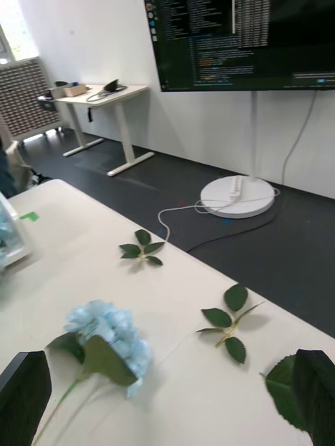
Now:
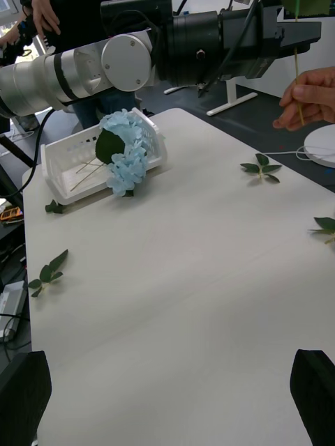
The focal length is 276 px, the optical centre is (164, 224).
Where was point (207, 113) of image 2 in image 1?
[108, 173]
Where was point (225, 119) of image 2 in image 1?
[126, 178]
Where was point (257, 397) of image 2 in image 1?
out of view
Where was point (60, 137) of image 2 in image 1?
out of view
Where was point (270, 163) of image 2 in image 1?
[152, 241]
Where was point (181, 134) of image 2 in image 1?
[57, 211]
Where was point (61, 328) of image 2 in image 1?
out of view
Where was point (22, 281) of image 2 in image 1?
out of view
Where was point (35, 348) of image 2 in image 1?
out of view
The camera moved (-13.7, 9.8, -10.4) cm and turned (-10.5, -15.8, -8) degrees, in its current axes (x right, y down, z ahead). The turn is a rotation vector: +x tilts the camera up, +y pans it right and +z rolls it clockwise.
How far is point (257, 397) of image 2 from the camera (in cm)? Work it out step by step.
In image 1: out of view, so can't triangulate
Depth by eye ≈ 38.2 cm
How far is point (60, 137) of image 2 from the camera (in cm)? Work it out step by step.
In image 1: out of view, so can't triangulate
Depth by eye ≈ 346.1 cm
